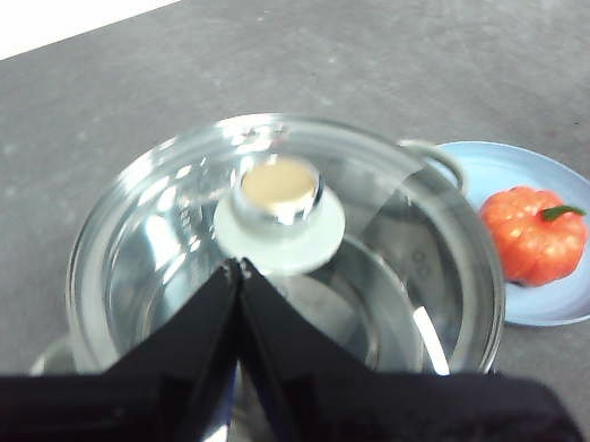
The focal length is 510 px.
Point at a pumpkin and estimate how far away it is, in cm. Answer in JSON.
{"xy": [534, 234], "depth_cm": 39.5}
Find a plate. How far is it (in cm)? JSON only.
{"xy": [500, 164], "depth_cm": 52.0}
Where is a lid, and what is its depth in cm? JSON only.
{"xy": [161, 239], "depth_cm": 35.8}
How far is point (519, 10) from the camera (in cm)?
75.0
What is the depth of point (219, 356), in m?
0.098
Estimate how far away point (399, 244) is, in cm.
35.2
